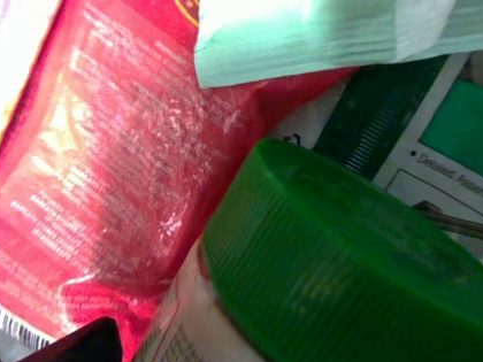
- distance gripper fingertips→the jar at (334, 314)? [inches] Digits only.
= 2
